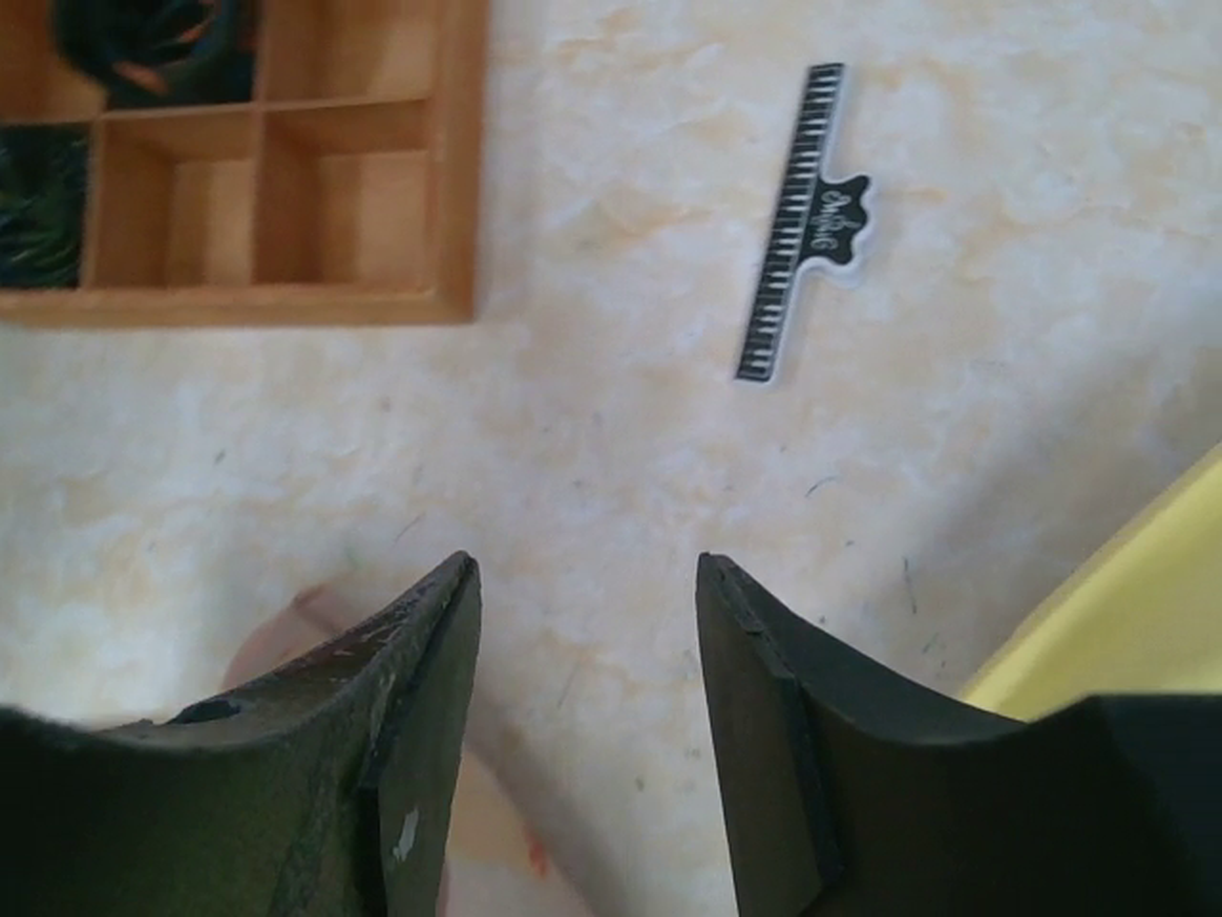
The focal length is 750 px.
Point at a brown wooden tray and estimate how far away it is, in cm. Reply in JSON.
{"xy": [319, 201], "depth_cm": 37.1}
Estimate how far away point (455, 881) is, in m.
0.297
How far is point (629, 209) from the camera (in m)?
0.348
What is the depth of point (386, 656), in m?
0.091
